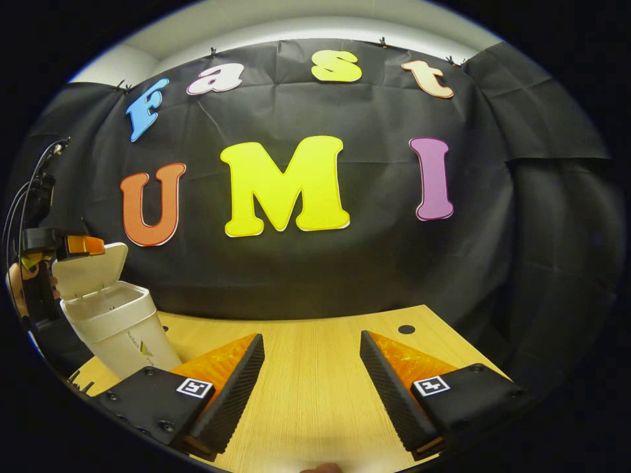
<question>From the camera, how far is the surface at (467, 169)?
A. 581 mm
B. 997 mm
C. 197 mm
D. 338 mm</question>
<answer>A</answer>
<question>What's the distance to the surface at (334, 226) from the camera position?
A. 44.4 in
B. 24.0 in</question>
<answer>B</answer>
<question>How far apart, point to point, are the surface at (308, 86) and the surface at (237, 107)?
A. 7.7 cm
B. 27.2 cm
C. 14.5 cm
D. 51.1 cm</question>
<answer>B</answer>
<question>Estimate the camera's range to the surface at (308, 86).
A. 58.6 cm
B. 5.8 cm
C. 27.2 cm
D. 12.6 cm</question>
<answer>A</answer>
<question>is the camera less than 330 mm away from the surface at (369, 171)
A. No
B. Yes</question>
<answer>A</answer>
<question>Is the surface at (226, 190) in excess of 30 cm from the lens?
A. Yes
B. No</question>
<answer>A</answer>
